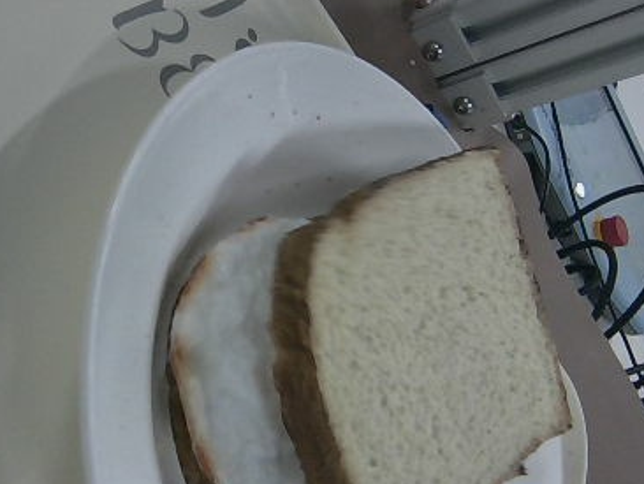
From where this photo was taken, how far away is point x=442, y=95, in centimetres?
Maybe 40.0 centimetres.
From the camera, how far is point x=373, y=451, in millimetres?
It's about 211 millimetres away.
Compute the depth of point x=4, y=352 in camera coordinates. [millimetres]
Somewhere near 193 millimetres.
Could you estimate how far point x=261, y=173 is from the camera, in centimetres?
That's 26.1 centimetres.
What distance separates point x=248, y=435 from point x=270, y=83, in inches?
It comes to 4.1 inches.
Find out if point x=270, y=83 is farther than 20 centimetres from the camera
yes
